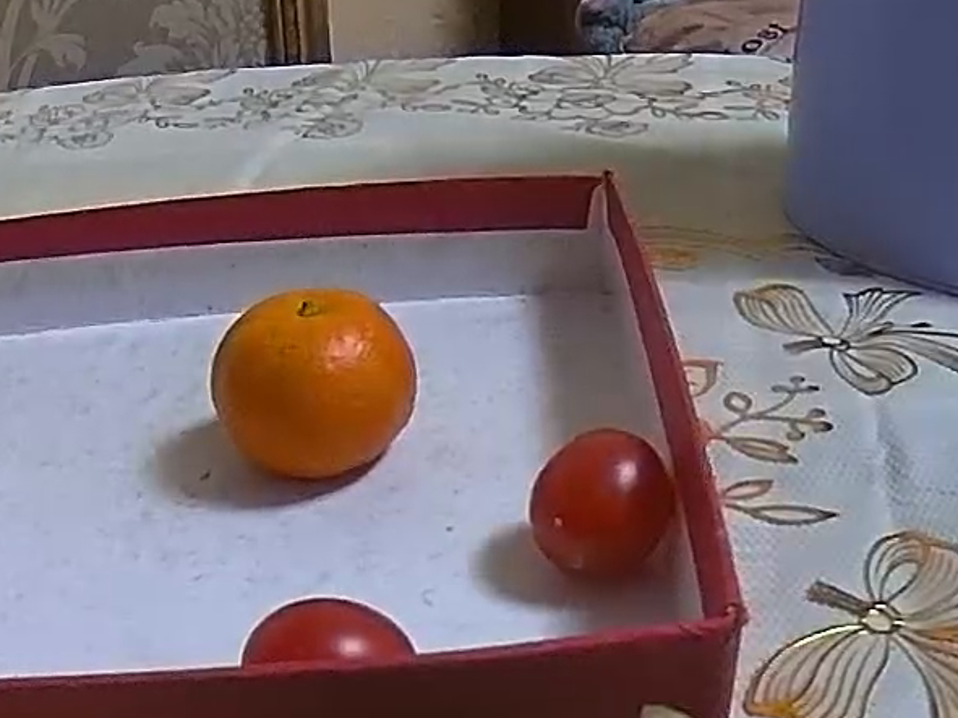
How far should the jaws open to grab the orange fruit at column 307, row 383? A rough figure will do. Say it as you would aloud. Four centimetres.
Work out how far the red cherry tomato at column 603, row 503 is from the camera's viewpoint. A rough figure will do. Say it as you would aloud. Twenty-two centimetres.
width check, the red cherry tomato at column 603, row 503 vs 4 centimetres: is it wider No.
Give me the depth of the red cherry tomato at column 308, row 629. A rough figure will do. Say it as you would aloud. Eighteen centimetres.
